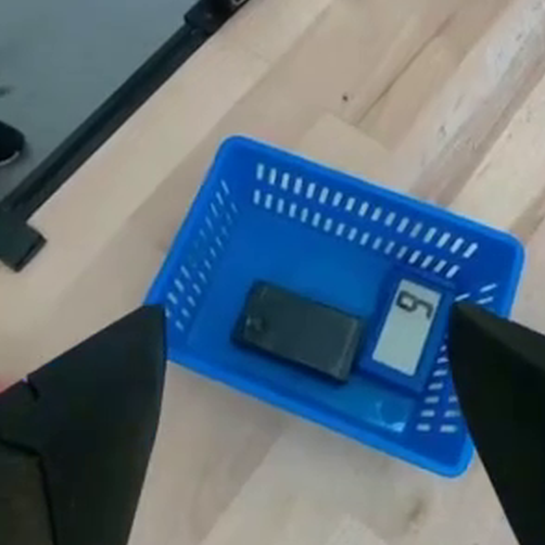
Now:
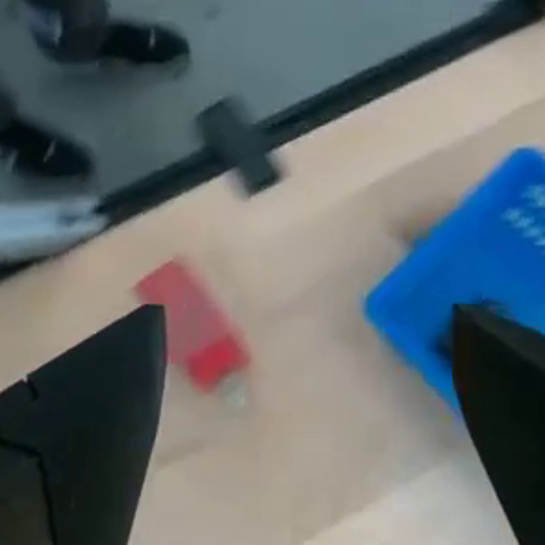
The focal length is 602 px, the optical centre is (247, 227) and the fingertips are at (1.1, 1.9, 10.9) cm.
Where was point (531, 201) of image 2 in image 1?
[264, 180]
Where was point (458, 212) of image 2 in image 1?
[191, 217]
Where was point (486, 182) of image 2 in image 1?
[207, 181]
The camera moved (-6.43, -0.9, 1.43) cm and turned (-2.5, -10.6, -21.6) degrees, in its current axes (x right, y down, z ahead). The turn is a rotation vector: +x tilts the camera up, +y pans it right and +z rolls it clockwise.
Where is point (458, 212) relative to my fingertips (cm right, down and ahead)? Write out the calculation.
Same point in image 1: (191, 217)
Lens distortion: small
With the camera's turn undone = (191, 217) rotated by (2.5, 10.6, 21.6) degrees = (313, 192)
Disparity in x = 313 - 458 = -145 px
Pixels from centre = 313 - 247 = 66 px
Depth = (focal length * move right - pixels from centre * move ahead) / disparity = (602 * (-6.43) - 66 * 1.43) / (-145) = (-3870.86 - 94.38) / (-145) = -3965.24 / (-145) = 27.3 cm
Right of the camera = (x - centre x) * depth / focal length = (458 - 247) * 27.3 / 602 = 9.6 cm
Down from the camera = (y - centre y) * depth / focal length = (212 - 227) * 27.3 / 602 = -0.7 cm
From the fingertips = (right, down, depth) - fingertips = (9.6, -0.7, 27.3) - (1.1, 1.9, 10.9) = (8.5, -2.6, 16.4) cm
Between the fingers? no
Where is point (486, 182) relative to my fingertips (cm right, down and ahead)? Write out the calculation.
Same point in image 1: (207, 181)
Lens distortion: small
With the camera's turn undone = (207, 181) rotated by (2.5, 10.6, 21.6) degrees = (341, 164)
Disparity in x = 341 - 486 = -145 px
Pixels from centre = 341 - 247 = 94 px
Depth = (focal length * move right - pixels from centre * move ahead) / disparity = (602 * (-6.43) - 94 * 1.43) / (-145) = (-3870.86 - 134.42) / (-145) = -4005.28 / (-145) = 27.6 cm
Right of the camera = (x - centre x) * depth / focal length = (486 - 247) * 27.6 / 602 = 11.0 cm
Down from the camera = (y - centre y) * depth / focal length = (182 - 227) * 27.6 / 602 = -2.1 cm
From the fingertips = (right, down, depth) - fingertips = (11.0, -2.1, 27.6) - (1.1, 1.9, 10.9) = (9.9, -4.0, 16.7) cm
Between the fingers? no
